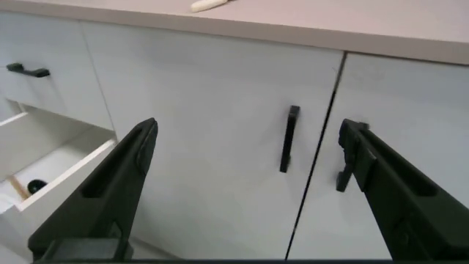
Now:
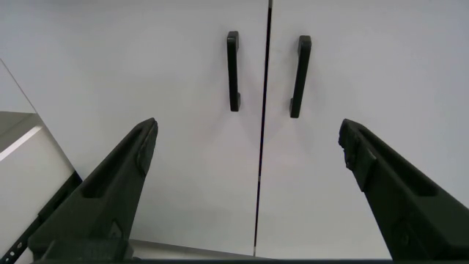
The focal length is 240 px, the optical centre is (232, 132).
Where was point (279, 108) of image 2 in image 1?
[326, 176]
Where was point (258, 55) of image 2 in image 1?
[315, 129]
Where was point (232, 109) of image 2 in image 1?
[281, 169]
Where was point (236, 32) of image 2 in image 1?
[298, 107]
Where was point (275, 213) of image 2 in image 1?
out of view
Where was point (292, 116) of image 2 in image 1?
[337, 189]
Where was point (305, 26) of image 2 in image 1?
[367, 114]
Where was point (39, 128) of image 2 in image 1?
[113, 141]
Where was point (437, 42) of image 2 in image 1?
out of view
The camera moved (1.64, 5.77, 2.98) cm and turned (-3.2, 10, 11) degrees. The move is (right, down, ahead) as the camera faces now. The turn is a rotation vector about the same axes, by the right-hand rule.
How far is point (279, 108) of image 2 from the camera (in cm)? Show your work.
Match in image 1: (326, 176)
Lens distortion: small
Without the rotation = (326, 176) rotated by (3.2, -10, -11) degrees = (285, 147)
Shift in y = 147 − 108 = 39 px
Pixels from centre = 147 − 132 = 15 px
Depth = (focal length × move down − pixels from centre × move ahead) ÷ shift = (240 × 5.77 − 15 × 2.98) ÷ 39 = (1384.8 − 44.7) ÷ 39 = 1340.1 ÷ 39 = 34.4 cm
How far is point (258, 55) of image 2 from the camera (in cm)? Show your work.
Match in image 1: (315, 129)
Lens distortion: small
Without the rotation = (315, 129) rotated by (3.2, -10, -11) degrees = (268, 105)
Shift in y = 105 − 55 = 50 px
Pixels from centre = 105 − 132 = -27 px
Depth = (focal length × move down − pixels from centre × move ahead) ÷ shift = (240 × 5.77 − (-27) × 2.98) ÷ 50 = (1384.8 − (-80.46)) ÷ 50 = 1465.26 ÷ 50 = 29.3 cm
